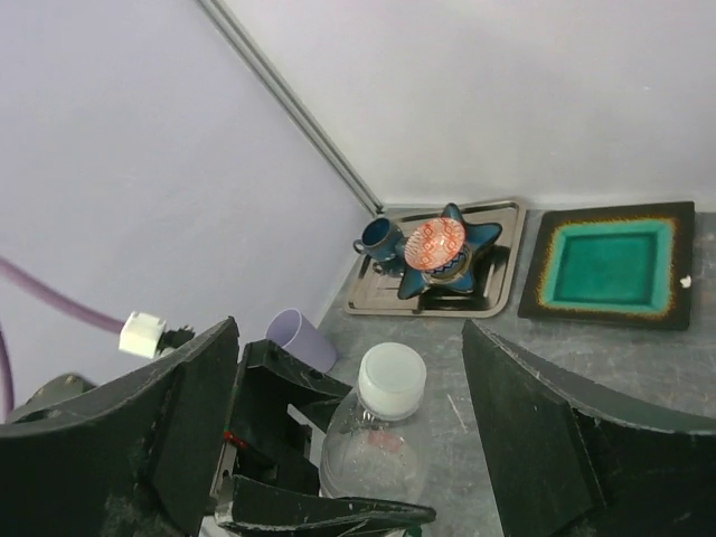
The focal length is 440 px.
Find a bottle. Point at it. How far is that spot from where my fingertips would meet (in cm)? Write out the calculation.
Where the fingertips would meet: at (350, 330), depth ≈ 14.9 cm
Bottle: at (376, 444), depth ≈ 22.5 cm
Ahead = object depth - fingertip depth = 22.5 - 14.9 = 7.6 cm
Right of the fingertips ≈ 1.3 cm
Down from the fingertips ≈ 7.0 cm
Straight-line distance = √(ahead² + right² + down²) = √(7.6² + 1.3² + 7.0²) = 10.4 cm
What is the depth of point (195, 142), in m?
0.784
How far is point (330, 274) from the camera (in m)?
1.039
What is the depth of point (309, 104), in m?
0.899
